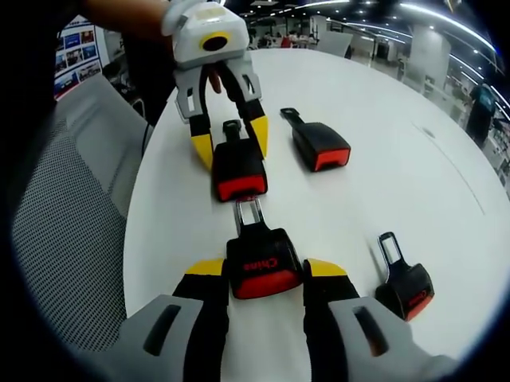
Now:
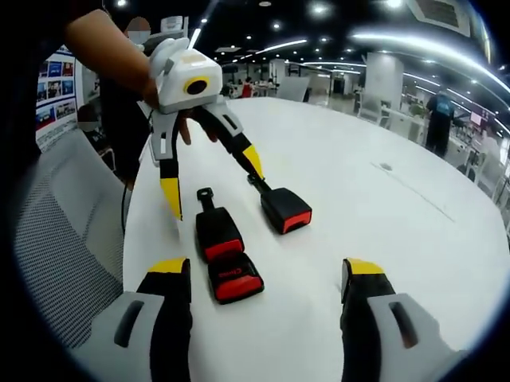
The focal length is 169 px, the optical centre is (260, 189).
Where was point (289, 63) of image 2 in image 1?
[331, 21]
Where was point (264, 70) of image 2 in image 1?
[305, 25]
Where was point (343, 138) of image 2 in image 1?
[385, 94]
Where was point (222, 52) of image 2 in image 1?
[259, 6]
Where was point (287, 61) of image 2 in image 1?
[328, 19]
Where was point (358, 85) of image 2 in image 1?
[402, 54]
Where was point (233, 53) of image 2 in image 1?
[271, 7]
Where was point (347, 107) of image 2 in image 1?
[390, 72]
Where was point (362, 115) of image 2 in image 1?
[405, 83]
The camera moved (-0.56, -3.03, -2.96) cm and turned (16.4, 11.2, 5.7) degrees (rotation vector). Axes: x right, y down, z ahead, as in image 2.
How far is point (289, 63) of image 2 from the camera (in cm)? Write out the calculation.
In image 1: (331, 21)
Lens distortion: too large to triangulate
Depth ≈ 486.5 cm
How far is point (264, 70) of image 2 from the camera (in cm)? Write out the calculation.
In image 1: (305, 25)
Lens distortion: too large to triangulate
Depth ≈ 553.2 cm
